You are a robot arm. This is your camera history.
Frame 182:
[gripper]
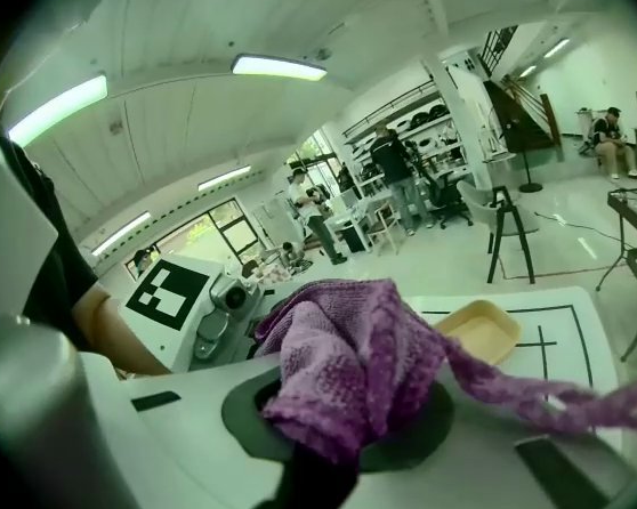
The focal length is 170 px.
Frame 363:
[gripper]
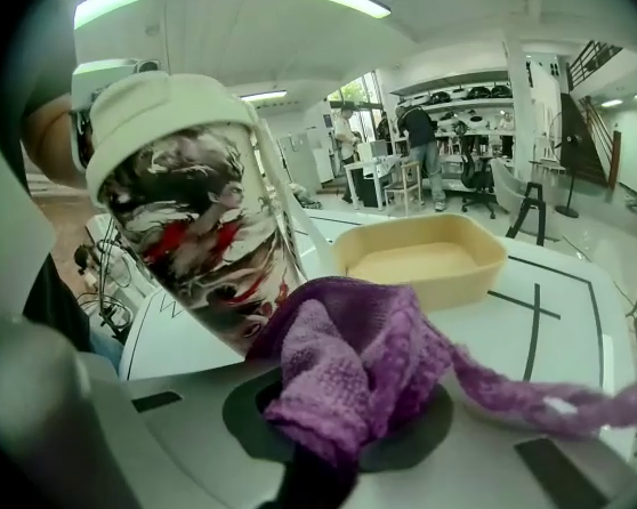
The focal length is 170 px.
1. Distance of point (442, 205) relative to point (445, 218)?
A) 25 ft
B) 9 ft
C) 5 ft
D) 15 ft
B
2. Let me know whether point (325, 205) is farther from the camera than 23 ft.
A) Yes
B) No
B
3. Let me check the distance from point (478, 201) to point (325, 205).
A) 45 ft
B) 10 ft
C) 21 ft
B
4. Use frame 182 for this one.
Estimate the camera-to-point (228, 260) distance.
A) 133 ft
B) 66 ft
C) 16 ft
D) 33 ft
C
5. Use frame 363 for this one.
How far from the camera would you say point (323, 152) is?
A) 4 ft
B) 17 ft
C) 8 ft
B
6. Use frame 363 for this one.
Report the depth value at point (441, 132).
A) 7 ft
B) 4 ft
A
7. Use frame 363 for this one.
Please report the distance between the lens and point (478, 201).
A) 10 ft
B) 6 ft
B
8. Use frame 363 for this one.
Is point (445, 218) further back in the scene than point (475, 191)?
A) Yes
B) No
B
